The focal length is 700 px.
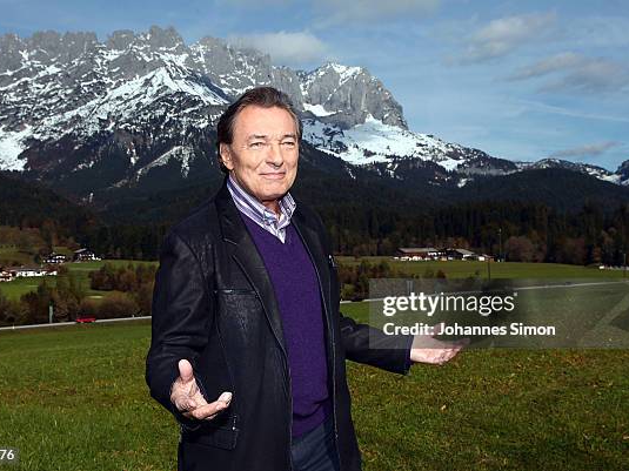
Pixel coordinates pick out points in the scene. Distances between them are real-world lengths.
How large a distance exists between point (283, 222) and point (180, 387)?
121 centimetres

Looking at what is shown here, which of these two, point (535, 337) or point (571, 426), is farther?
point (535, 337)

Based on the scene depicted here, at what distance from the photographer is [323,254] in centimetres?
447

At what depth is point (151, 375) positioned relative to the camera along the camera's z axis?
3736 mm

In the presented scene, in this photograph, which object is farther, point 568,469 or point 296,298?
point 568,469

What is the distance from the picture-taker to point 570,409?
13.7 m

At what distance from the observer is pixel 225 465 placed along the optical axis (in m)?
3.82

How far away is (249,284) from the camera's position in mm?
3880

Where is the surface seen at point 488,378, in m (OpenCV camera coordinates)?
(4.37, 3.61, 17.75)

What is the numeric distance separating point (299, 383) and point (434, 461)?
759 cm

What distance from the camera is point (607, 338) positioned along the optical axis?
76.2 ft

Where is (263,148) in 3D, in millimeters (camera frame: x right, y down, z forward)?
(-302, -520, 4195)

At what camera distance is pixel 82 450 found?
11.7m

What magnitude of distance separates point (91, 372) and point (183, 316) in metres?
21.7

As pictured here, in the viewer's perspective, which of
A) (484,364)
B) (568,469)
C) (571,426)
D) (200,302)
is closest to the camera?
(200,302)

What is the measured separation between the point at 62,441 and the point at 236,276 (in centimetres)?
993

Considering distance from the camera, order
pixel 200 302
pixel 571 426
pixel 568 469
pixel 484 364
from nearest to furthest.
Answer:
pixel 200 302, pixel 568 469, pixel 571 426, pixel 484 364

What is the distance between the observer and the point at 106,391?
63.0ft

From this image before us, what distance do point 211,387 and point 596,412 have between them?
11509 mm

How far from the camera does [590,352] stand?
2186 cm

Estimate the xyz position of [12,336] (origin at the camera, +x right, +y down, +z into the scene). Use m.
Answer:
(-27.96, 9.35, 64.67)

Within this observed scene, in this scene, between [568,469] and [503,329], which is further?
[503,329]

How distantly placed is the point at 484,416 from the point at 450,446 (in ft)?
7.19
